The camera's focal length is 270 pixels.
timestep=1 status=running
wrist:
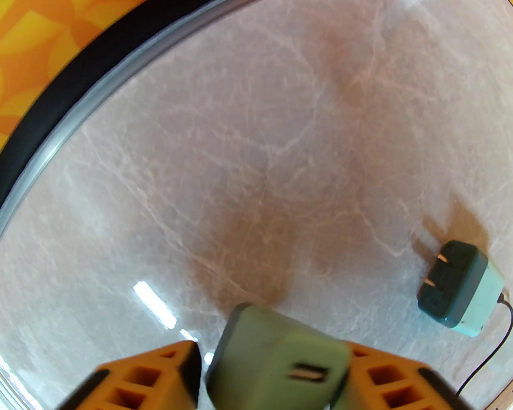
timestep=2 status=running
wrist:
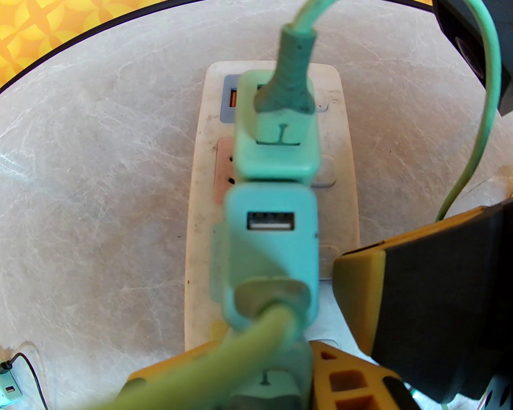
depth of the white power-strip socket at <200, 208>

Maybe 11.8 cm.

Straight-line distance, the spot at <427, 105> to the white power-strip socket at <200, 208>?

It comes to 18.6 cm.

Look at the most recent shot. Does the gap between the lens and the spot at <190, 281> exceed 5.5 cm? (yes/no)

Yes

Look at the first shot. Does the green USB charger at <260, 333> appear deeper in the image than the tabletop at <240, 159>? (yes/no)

No

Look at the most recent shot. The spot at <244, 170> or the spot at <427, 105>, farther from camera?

The spot at <427, 105>, by depth.

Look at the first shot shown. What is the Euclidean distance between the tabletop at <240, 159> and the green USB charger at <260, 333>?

Close to 7.1 cm.

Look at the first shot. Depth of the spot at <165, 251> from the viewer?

About 11.6 cm.

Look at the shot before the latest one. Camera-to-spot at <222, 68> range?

Approximately 11.2 cm.

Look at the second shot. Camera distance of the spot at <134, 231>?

I'd say 14.7 cm.

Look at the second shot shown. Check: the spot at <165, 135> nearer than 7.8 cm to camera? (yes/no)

No

